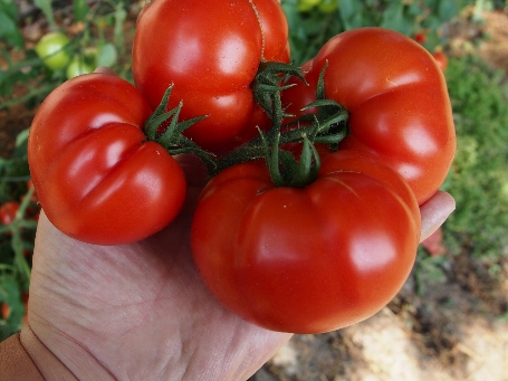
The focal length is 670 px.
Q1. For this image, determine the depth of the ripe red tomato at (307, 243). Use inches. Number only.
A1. 8.5

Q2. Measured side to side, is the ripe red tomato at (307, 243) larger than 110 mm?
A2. No.

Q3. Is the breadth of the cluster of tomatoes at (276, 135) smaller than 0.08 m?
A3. No.

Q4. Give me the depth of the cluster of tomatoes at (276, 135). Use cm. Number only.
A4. 23.1

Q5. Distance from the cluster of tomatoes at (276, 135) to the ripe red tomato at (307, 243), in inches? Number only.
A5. 1.5

